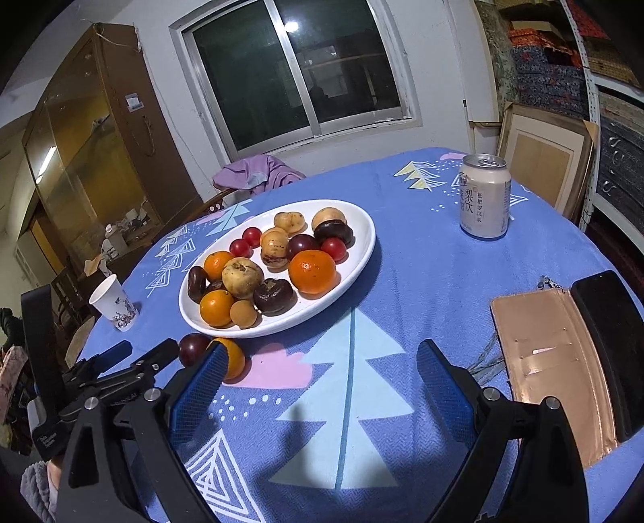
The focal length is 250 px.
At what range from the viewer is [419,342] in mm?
183

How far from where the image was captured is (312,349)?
209 millimetres

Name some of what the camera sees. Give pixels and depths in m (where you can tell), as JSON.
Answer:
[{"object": "pale drink can", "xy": [484, 196], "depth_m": 0.212}, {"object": "open tan wallet case", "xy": [552, 370]}]

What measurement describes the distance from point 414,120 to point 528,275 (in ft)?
4.21

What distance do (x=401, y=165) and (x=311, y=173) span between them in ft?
3.13

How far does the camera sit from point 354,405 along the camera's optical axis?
6.30 inches

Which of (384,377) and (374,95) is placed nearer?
(384,377)

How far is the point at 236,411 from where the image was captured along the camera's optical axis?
177 millimetres

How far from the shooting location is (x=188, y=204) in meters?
1.25

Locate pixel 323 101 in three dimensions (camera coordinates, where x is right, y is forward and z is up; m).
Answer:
(-0.003, 1.146, 0.970)

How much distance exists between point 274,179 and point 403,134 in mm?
745

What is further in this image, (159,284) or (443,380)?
(159,284)

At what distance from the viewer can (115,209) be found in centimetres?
122.5

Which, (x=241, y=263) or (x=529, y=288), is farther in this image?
(x=241, y=263)

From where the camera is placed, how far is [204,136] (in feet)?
3.76

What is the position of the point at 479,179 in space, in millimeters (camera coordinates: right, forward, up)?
(161, 207, 99)

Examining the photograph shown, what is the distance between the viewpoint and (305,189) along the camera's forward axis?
1.660ft

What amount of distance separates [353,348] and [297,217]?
215 mm
